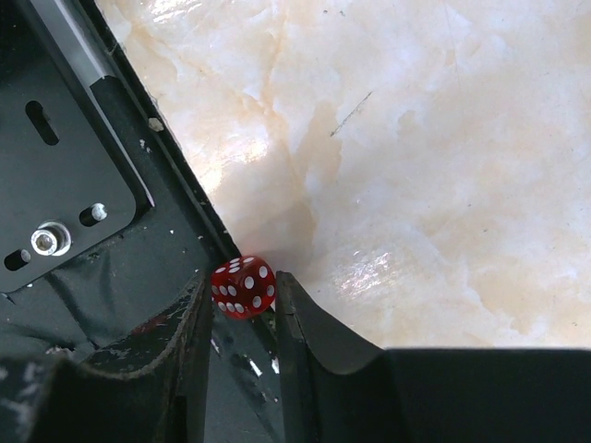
1. Please tell me the depth of the spot at pixel (x=551, y=56) as seen from the camera. (Unit: mm)
Close to 140 mm.
2. Judge whether the spot at pixel (x=493, y=84) lies more than 100 mm away from the camera. Write 1 for yes and 0 for no.
1
3. camera to the spot at pixel (x=149, y=113) distance pls
(Unit: mm)
That's 140 mm.
4. How far away from the viewer does the spot at pixel (x=301, y=163) sit (mm)?
The depth is 145 mm.
5. What's the range from the camera to the spot at pixel (x=160, y=112) (mm)?
The spot at pixel (x=160, y=112) sits about 140 mm away.
6. Report the depth value at the spot at pixel (x=92, y=38). (Unit: mm)
About 133 mm.
7. The spot at pixel (x=511, y=315) is how far from the camera (mm)?
It's roughly 160 mm from the lens.
